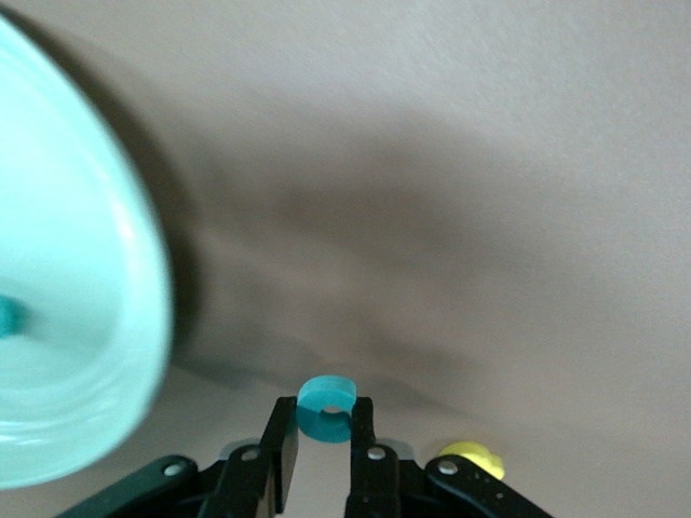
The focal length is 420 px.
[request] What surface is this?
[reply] It is a plain, light grey surface.
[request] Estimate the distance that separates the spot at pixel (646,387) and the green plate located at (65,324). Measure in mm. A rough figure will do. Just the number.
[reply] 235
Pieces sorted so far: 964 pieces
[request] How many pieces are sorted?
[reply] 964 pieces
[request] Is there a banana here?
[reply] No, there isn't.
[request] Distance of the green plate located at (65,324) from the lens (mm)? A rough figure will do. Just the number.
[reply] 168
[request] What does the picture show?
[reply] A black gripper holds a small blue ring near a turquoise round dish, with a yellow object partly hidden behind the gripper.
